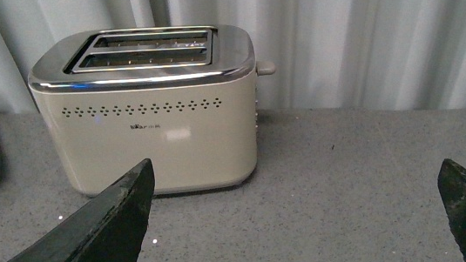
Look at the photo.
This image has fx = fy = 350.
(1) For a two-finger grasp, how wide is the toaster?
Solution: About 9.1 inches.
